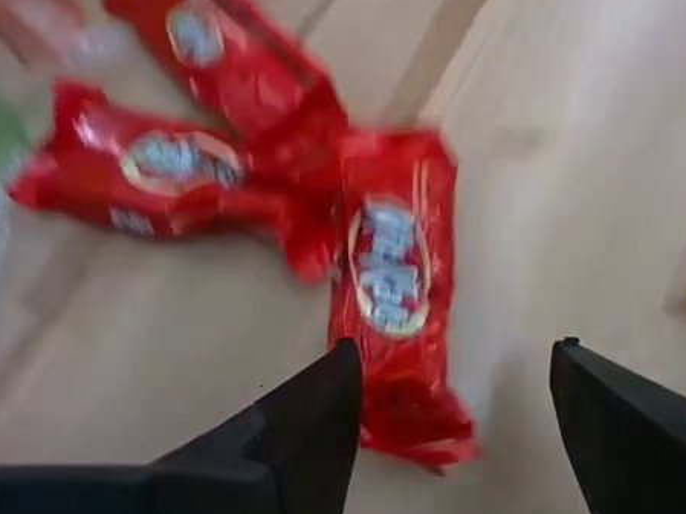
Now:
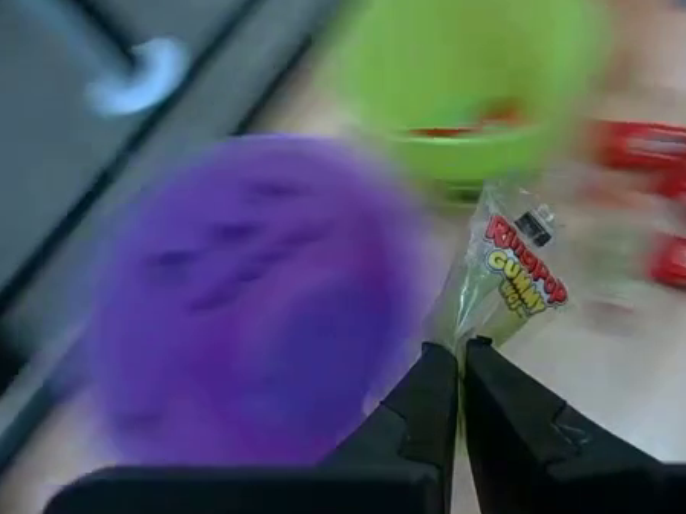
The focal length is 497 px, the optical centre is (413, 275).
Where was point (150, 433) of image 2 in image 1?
out of view
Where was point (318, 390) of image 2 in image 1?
out of view
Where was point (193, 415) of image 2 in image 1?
out of view
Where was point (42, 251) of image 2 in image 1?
out of view
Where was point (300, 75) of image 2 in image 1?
out of view
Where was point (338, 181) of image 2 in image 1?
out of view
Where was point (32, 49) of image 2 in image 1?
out of view
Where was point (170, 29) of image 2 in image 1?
out of view
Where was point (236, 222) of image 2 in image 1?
out of view
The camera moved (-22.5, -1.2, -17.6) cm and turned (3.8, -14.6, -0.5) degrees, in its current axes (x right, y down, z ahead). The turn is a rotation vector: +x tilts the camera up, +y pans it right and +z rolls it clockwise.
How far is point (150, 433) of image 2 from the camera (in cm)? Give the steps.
In image 1: out of view, so can't triangulate
Depth ≈ 24.0 cm
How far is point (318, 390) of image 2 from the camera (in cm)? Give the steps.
In image 1: out of view, so can't triangulate
Depth ≈ 33.3 cm
